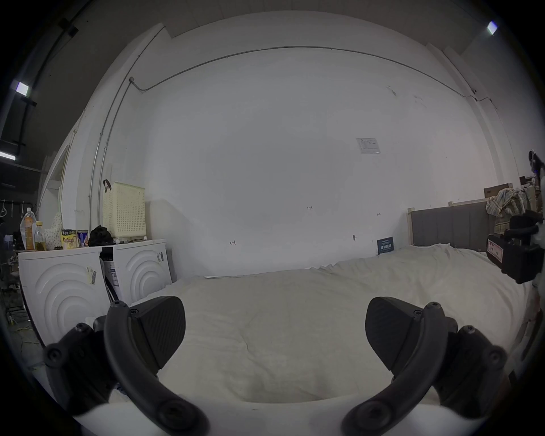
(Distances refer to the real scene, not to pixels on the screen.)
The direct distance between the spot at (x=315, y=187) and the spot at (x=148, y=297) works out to 1.39 meters.
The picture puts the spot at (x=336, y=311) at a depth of 0.49 meters.
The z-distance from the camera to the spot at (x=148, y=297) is 0.68 meters.
